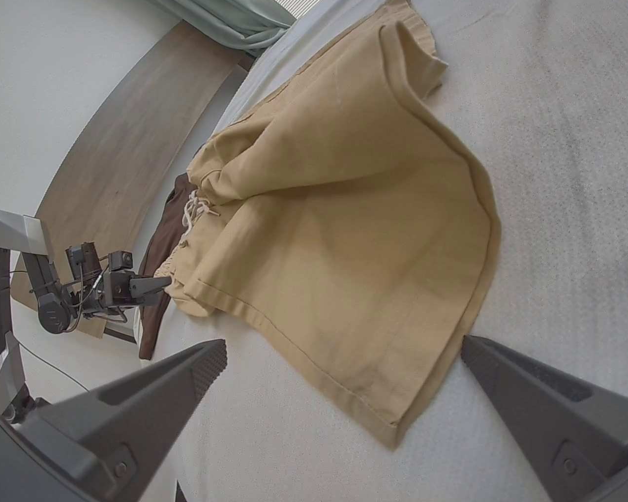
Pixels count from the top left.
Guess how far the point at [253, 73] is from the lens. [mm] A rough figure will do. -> 941 mm.
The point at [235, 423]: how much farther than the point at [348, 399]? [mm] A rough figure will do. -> 61 mm.
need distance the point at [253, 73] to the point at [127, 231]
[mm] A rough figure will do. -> 829 mm.
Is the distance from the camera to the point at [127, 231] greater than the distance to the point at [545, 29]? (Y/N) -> Y.
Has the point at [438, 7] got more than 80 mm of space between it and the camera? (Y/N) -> Y.
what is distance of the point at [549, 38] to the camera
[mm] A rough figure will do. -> 66 mm.
